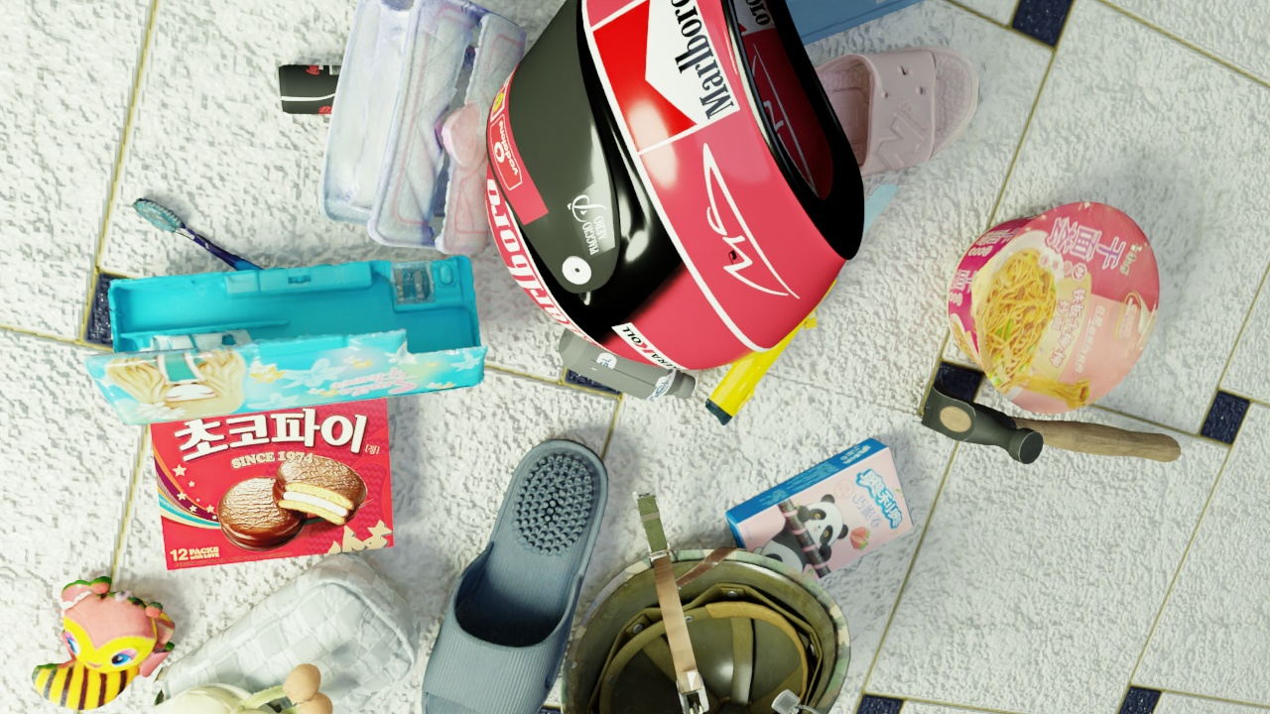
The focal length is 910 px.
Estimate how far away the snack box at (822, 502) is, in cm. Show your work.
Endpoints: (736, 544), (894, 464)
Real size ≈ 15.5 cm
Apparent size = √((894 − 736)² + (544 − 464)²) = 177 px
Depth = focal length × real size ÷ apparent size = 910 × 15.5 ÷ 177 = 79.7 cm
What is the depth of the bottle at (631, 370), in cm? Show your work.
Endpoints: (558, 346), (691, 394)
Real size ≈ 11.0 cm
Apparent size = √((691 − 558)² + (394 − 346)²) = 141 px
Depth = focal length × real size ÷ apparent size = 910 × 11.0 ÷ 141 = 71.0 cm
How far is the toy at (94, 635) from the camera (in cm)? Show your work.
Endpoints: (108, 576), (61, 706)
Real size ≈ 9.7 cm
Apparent size = √((108 − 61)² + (706 − 576)²) = 138 px
Depth = focal length × real size ÷ apparent size = 910 × 9.7 ÷ 138 = 64.0 cm
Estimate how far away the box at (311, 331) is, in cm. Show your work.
Endpoints: (86, 359), (480, 321)
Real size ≈ 24.6 cm
Apparent size = √((480 − 86)² + (359 − 321)²) = 396 px
Depth = focal length × real size ÷ apparent size = 910 × 24.6 ÷ 396 = 56.5 cm
